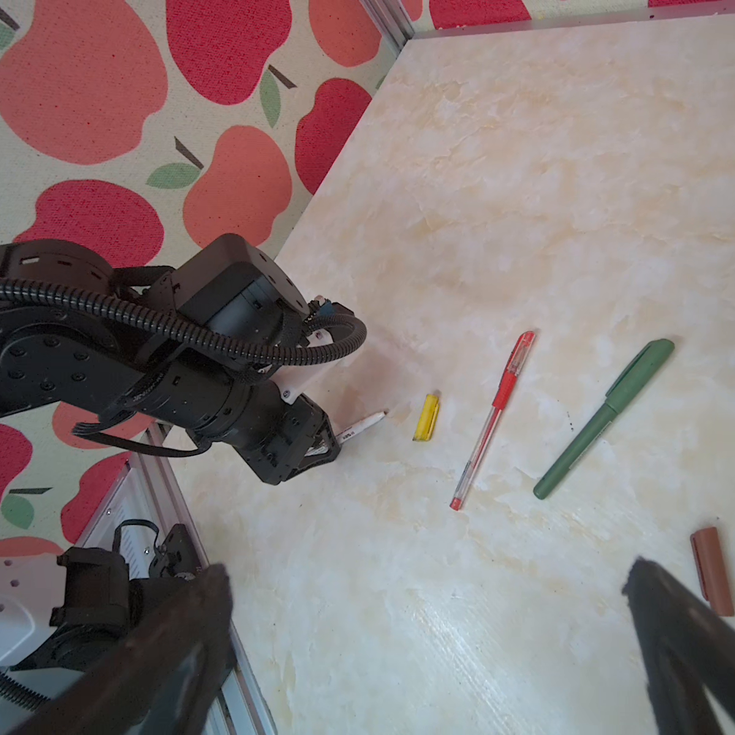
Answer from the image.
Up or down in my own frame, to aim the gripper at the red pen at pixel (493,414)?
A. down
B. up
A.
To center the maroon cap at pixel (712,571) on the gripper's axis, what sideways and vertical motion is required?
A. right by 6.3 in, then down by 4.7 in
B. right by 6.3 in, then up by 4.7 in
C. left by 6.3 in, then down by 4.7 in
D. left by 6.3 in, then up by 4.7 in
A.
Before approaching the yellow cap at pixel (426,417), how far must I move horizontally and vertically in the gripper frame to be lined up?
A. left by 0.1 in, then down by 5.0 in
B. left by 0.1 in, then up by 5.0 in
A.
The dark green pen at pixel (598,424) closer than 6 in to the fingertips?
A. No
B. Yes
A.
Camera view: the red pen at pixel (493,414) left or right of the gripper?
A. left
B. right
B.
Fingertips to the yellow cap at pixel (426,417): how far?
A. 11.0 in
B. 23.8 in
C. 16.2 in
A.
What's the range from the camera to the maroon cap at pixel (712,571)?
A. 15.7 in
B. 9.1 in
B.
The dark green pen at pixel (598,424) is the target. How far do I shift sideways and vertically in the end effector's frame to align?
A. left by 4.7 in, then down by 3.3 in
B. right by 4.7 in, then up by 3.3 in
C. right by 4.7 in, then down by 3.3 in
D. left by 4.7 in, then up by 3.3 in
C.
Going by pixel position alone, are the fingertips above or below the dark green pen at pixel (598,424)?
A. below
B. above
A.
